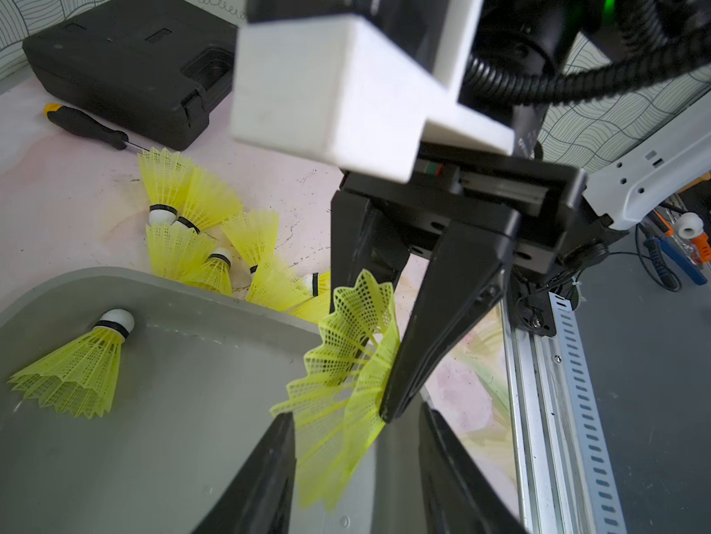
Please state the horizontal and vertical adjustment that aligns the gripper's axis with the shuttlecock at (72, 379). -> 20.2 centimetres left and 7.8 centimetres down
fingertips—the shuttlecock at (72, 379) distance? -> about 23.5 centimetres
